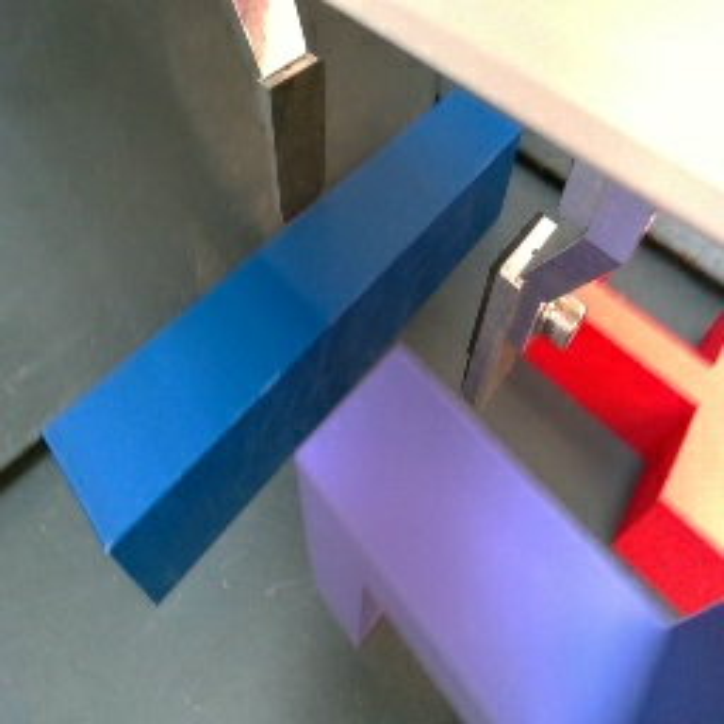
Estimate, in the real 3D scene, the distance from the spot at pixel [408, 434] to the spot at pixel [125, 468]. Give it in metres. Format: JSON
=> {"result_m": 0.077}
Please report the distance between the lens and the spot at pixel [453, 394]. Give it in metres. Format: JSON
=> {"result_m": 0.175}
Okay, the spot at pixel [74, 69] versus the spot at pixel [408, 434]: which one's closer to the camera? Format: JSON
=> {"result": "spot at pixel [408, 434]"}
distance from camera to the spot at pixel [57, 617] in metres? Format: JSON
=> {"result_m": 0.133}
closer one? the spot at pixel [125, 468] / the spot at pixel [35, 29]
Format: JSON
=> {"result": "spot at pixel [125, 468]"}
